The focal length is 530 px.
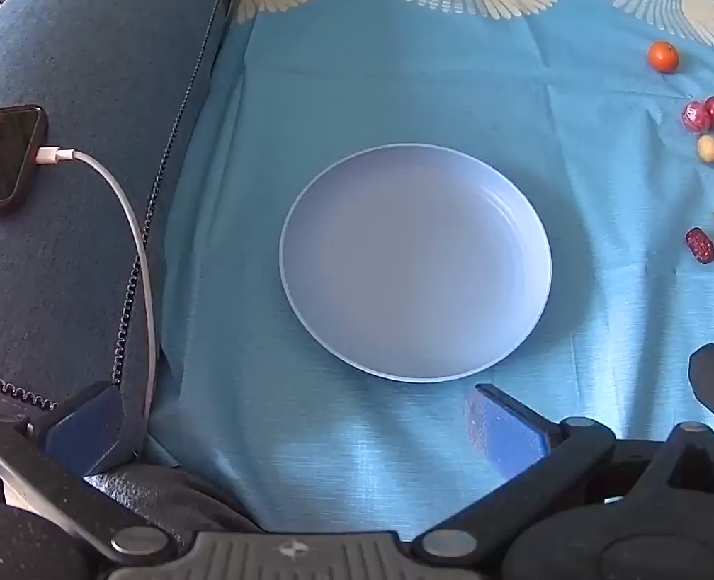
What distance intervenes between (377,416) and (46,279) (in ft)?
0.735

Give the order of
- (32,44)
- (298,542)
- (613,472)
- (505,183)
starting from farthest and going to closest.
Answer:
(505,183)
(32,44)
(613,472)
(298,542)

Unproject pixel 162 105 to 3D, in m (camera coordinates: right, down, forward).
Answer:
(-0.158, -0.152, 0.394)

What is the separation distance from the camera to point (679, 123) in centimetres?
46.0

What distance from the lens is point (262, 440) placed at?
0.336 meters

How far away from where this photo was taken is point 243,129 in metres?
0.447

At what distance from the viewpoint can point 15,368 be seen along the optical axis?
0.232 metres

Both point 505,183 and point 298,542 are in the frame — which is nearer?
point 298,542

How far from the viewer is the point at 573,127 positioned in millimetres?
461

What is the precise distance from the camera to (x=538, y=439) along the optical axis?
4.12 inches

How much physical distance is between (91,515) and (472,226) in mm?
370

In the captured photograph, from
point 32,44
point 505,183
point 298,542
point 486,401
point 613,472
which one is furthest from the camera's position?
point 505,183

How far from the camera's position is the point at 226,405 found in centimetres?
34.0

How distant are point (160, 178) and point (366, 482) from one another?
0.905ft

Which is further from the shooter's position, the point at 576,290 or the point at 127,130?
the point at 576,290

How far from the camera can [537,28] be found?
1.714 ft

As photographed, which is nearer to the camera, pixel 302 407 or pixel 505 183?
pixel 302 407

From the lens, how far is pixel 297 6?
54.9cm

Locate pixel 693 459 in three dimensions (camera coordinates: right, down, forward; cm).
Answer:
(6.5, 3.3, 8.3)

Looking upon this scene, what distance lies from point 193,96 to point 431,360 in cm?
32.0

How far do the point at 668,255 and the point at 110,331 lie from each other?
17.02 inches

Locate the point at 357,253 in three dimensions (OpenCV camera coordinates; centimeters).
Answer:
(0.0, -2.7, 39.2)

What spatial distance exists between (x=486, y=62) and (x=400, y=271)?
0.876 ft
